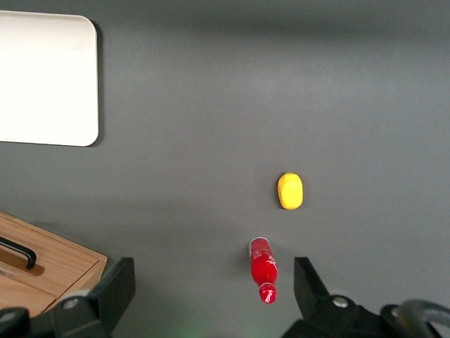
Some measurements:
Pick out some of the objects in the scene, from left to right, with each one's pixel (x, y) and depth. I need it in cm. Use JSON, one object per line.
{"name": "white rectangular tray", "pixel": [48, 84], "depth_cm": 57.8}
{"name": "wooden drawer box", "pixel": [62, 267], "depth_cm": 54.9}
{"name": "red bottle", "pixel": [264, 269], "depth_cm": 50.1}
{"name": "yellow oval object", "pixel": [290, 185], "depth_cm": 56.8}

